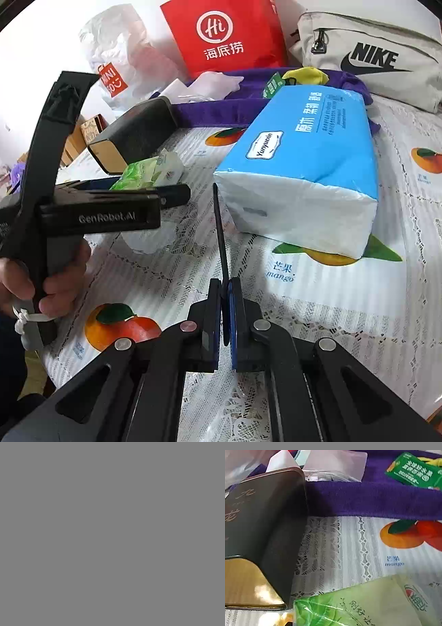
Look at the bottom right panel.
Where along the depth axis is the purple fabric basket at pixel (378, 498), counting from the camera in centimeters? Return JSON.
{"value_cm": 17.8}
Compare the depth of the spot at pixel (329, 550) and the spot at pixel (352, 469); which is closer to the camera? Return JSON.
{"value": "spot at pixel (329, 550)"}
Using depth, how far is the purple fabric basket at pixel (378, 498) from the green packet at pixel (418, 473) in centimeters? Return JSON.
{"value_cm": 9.3}
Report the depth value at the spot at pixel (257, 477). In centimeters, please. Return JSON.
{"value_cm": 16.5}
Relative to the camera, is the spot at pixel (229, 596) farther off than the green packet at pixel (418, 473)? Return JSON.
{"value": false}
